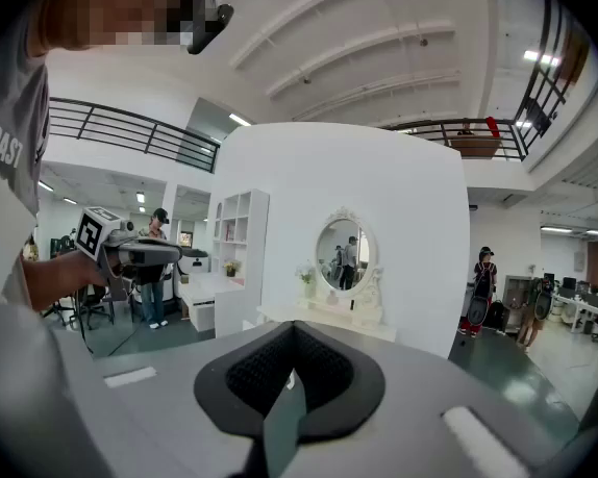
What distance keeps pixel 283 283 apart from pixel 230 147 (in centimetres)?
300.9

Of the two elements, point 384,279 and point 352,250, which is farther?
point 352,250

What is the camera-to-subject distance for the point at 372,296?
105.4 centimetres

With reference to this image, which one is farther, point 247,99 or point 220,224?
point 247,99

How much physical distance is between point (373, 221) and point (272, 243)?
1114 millimetres

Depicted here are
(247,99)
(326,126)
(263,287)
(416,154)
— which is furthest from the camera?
(247,99)

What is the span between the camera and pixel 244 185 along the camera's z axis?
232.3 cm

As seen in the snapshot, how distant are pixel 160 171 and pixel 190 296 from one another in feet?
8.910

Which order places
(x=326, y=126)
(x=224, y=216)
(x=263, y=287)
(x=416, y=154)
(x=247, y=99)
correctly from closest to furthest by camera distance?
1. (x=416, y=154)
2. (x=326, y=126)
3. (x=263, y=287)
4. (x=224, y=216)
5. (x=247, y=99)

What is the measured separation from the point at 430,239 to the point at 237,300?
1.847 meters

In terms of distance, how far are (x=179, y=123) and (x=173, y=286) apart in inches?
143.69

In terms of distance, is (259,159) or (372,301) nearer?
(372,301)

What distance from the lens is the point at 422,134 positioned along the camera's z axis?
3832 mm

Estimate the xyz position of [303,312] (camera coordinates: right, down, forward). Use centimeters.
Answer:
(4.0, 58.9, 118.4)

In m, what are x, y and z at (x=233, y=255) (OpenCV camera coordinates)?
(-0.972, 0.249, 2.236)

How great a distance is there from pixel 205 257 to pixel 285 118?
17.666ft

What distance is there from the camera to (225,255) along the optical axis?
213.6 cm

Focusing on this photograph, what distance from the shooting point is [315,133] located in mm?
1589

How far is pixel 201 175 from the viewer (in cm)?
303.5

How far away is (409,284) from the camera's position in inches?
36.74

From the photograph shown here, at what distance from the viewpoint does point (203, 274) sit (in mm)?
2119

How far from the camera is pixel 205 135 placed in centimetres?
352.7

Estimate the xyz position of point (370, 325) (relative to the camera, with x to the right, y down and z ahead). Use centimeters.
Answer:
(47.6, 57.1, 91.9)
